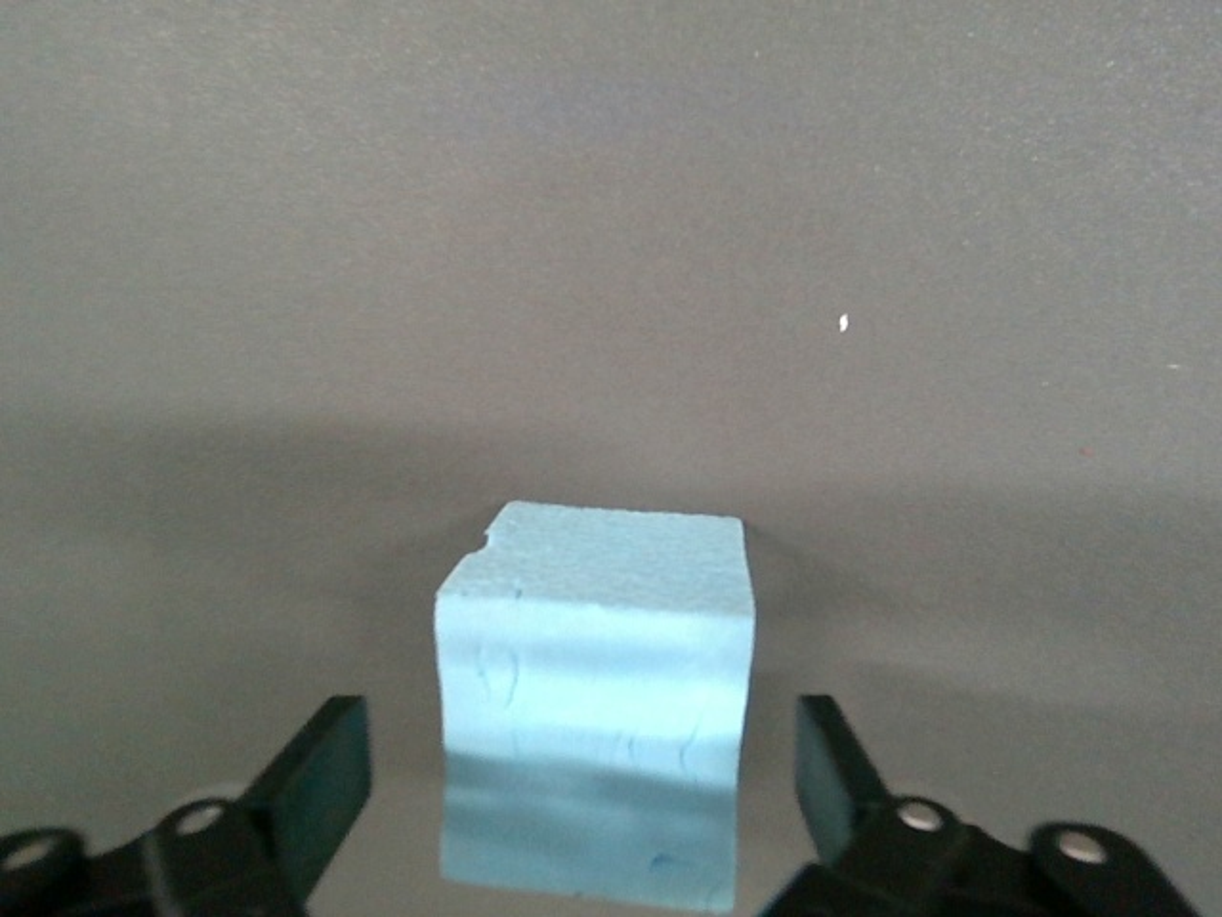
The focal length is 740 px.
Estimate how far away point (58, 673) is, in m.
0.208
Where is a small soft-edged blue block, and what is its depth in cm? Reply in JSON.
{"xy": [596, 631], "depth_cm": 12.6}
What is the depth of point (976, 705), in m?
0.188
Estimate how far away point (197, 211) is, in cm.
17.5
